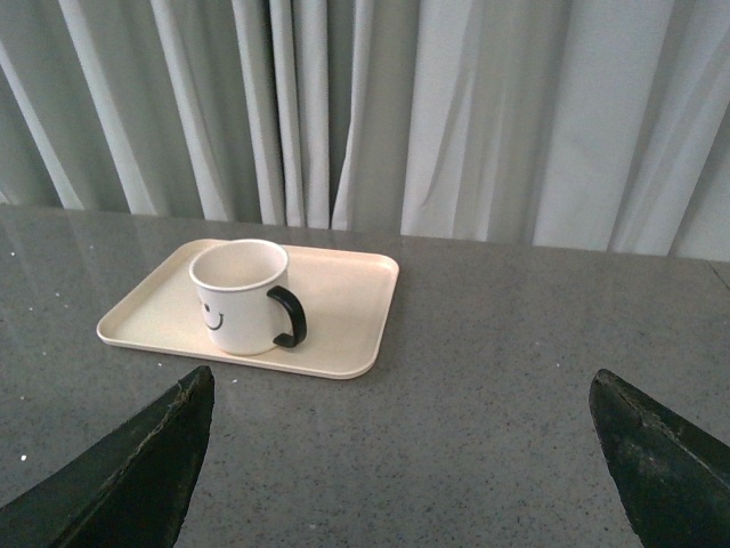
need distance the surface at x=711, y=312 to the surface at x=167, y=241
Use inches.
28.3 in.
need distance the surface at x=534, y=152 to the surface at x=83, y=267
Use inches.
24.6 in.
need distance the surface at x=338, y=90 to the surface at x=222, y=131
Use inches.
7.7 in.
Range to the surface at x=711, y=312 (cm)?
51.3 cm.
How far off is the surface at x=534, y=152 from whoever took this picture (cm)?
58.9 cm.
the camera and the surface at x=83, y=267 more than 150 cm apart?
No.
